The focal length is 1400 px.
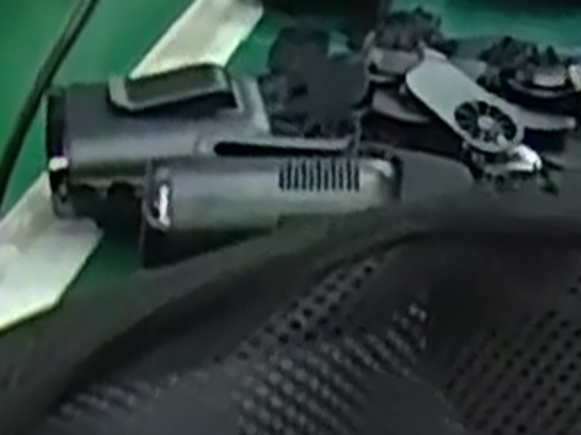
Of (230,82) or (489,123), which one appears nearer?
(230,82)

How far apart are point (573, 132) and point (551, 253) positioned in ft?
0.94

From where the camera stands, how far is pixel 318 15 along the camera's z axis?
2.467ft

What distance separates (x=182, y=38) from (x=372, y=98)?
15.6 cm

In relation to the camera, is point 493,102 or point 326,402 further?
point 493,102

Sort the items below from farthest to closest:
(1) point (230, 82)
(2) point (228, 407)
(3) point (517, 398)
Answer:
(1) point (230, 82) > (3) point (517, 398) > (2) point (228, 407)

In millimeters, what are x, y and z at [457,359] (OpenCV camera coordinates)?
(40, 34, 331)

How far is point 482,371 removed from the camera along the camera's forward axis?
333 millimetres

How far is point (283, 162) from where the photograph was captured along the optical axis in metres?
0.46

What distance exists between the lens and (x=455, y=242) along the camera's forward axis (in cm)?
32.4

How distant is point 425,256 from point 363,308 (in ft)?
0.07

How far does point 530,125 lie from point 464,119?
32mm

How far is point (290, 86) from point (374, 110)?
0.188 feet

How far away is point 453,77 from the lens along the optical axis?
2.012 ft

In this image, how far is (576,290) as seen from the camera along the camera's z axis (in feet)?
1.11

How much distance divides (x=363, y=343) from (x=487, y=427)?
39 mm

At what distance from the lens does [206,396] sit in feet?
0.99

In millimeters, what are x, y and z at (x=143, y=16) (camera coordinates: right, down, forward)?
(-106, -144, 1004)

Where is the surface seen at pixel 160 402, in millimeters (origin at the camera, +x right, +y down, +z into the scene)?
(-28, 40, 304)

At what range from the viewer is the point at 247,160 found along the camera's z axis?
1.514 ft

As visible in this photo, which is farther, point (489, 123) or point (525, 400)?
point (489, 123)

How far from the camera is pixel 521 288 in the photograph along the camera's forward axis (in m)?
0.33

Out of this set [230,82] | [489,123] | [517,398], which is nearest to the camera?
[517,398]
